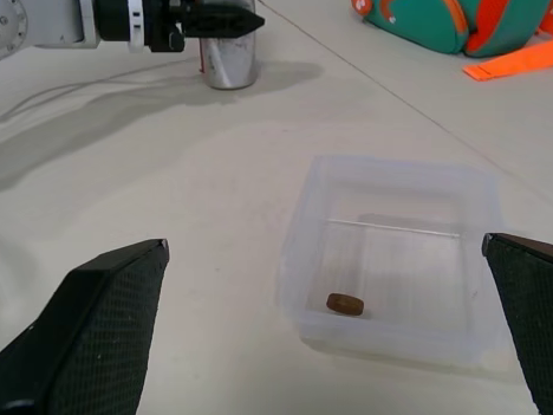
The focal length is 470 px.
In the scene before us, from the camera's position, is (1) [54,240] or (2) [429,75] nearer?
(1) [54,240]

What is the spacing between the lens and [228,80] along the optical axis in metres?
0.45

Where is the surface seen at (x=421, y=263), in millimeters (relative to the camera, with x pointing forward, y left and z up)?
(280, -88, -33)

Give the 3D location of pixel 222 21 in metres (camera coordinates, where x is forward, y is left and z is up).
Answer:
(0.404, 0.046, 0.160)

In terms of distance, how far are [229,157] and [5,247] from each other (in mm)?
167

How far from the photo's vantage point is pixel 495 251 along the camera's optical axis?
98mm

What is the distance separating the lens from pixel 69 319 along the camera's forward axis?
67mm

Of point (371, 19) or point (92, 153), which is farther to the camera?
point (371, 19)

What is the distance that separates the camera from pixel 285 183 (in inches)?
13.55

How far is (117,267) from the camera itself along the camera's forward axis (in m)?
0.08

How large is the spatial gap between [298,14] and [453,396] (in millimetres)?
542

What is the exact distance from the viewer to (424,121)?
40.8 centimetres

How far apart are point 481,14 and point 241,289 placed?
38.8cm

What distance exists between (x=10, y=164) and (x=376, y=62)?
36.7cm

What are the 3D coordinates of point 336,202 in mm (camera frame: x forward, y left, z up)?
(326, -42, 4)

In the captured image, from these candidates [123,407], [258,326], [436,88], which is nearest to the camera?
[123,407]

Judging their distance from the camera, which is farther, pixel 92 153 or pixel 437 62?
pixel 437 62

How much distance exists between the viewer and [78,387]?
0.205 ft

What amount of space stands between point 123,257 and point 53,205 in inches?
11.10

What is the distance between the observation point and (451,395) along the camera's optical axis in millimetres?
213

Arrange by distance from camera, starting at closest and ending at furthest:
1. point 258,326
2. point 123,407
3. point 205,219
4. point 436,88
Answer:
1. point 123,407
2. point 258,326
3. point 205,219
4. point 436,88

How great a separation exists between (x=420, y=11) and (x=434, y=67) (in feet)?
0.24

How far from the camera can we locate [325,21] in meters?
0.60
